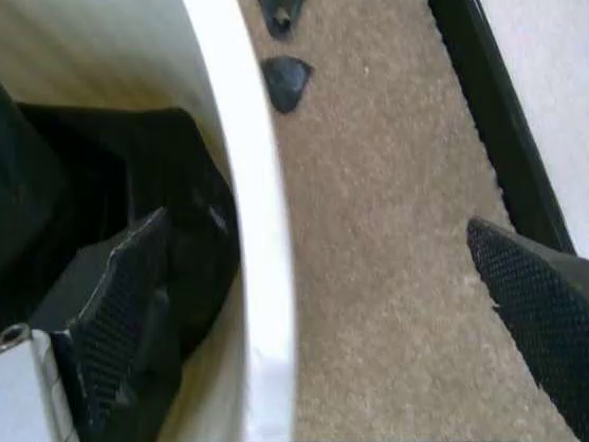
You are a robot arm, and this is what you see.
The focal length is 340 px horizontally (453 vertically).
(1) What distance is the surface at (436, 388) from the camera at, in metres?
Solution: 0.349 m
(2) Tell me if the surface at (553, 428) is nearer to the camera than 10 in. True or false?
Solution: false
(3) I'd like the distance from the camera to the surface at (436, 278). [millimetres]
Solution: 348 mm
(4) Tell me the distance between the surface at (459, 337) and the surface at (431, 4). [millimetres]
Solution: 246 mm
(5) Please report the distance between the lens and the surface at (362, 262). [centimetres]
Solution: 34.4 cm
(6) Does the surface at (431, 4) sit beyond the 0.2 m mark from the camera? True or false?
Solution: true
